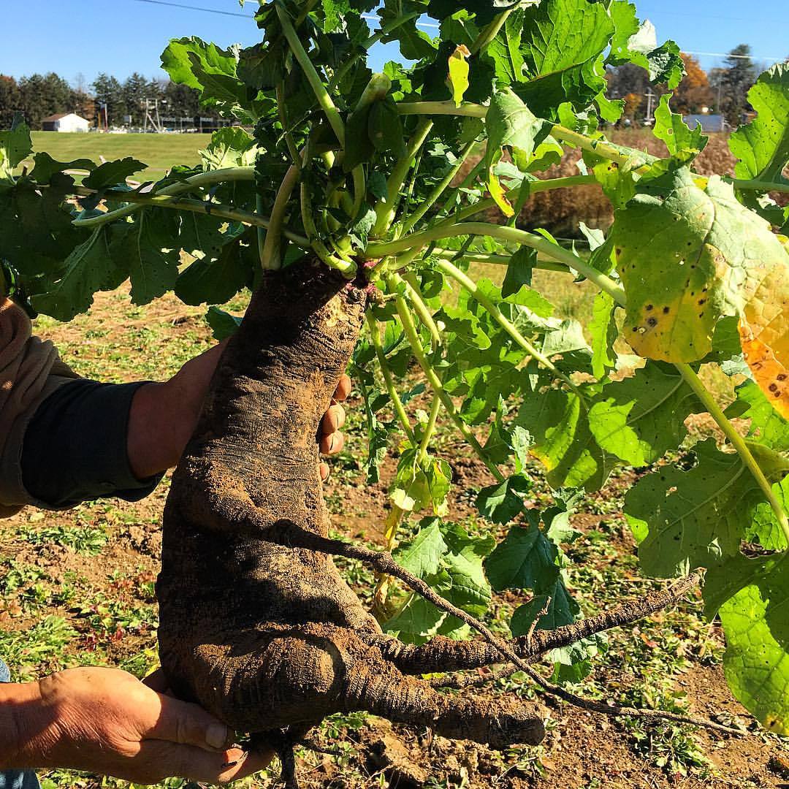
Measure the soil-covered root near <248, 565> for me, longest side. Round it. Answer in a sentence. It's 34cm long.
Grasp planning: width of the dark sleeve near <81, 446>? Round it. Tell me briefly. 12cm
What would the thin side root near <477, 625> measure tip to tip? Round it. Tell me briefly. around 36cm
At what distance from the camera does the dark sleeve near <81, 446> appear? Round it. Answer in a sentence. The dark sleeve near <81, 446> sits about 101cm away.
